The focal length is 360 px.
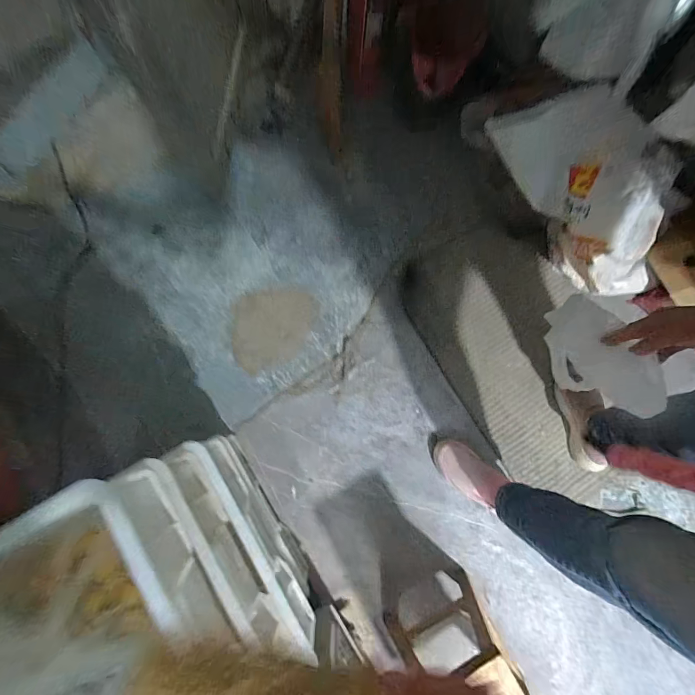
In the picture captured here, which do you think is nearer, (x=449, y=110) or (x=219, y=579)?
(x=219, y=579)

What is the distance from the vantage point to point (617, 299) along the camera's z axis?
103.6 cm

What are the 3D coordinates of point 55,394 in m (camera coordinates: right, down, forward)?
(-0.744, 0.116, 0.920)

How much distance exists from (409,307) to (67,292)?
3.014 ft

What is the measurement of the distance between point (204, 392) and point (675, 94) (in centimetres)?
110.9

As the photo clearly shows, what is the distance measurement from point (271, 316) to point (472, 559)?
2.669 feet

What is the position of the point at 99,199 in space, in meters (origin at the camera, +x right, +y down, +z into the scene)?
(-0.699, -0.421, 0.996)

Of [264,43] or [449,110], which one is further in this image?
[264,43]

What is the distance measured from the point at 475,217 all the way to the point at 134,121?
3.219ft

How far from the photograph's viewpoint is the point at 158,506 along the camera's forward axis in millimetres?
482

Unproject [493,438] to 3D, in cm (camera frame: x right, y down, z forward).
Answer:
(38.5, 23.6, 94.6)

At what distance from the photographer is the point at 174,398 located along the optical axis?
93.0 centimetres

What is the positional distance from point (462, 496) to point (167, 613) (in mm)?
747

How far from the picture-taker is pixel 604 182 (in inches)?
30.58

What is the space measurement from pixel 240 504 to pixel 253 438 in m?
0.29

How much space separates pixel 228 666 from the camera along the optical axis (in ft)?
0.94

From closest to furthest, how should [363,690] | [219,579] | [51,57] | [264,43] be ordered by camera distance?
[363,690], [219,579], [51,57], [264,43]

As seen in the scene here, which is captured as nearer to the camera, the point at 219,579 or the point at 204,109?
the point at 219,579

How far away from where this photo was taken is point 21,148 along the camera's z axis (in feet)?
2.96

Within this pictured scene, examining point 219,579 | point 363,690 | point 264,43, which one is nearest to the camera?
point 363,690

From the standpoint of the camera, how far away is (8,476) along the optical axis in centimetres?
89.2

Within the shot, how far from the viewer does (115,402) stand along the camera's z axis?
93.9cm

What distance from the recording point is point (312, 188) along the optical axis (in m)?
1.09
